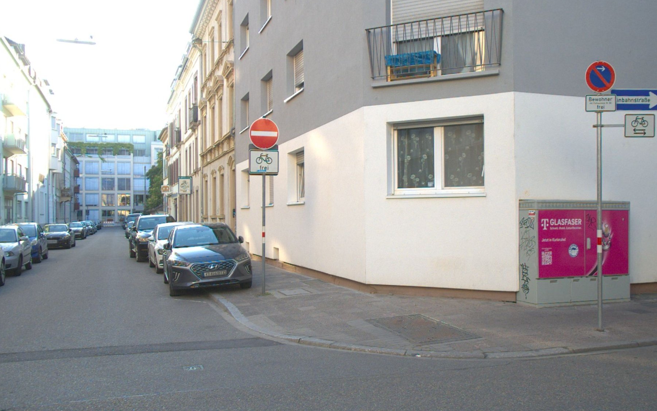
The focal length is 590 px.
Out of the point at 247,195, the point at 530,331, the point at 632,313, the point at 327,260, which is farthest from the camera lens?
the point at 247,195

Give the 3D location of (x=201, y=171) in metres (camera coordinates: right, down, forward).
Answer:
(-7.28, -1.85, 33.68)

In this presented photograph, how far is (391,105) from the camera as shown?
10.8 meters

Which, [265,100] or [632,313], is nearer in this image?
[632,313]

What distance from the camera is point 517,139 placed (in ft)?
32.3

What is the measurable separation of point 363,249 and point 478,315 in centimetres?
286

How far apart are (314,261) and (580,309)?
640 cm

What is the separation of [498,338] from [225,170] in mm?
20443

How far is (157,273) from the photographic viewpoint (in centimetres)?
1837

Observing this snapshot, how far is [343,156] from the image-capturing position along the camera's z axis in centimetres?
1214

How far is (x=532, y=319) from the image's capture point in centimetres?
868

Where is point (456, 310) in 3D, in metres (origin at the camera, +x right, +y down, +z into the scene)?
(2.04, 1.60, 9.38)

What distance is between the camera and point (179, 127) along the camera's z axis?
45.3m

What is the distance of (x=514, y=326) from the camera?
818 centimetres

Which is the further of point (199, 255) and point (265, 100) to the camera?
point (265, 100)

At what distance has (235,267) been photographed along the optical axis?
40.5 ft

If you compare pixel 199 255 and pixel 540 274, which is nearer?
pixel 540 274

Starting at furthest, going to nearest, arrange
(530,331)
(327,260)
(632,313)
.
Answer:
1. (327,260)
2. (632,313)
3. (530,331)

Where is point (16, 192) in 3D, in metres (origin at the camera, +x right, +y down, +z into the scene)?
(-22.21, -0.87, 41.71)

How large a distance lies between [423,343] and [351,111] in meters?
5.55

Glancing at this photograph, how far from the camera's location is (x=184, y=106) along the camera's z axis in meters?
43.2

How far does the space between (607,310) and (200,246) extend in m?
8.06

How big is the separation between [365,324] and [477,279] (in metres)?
2.62
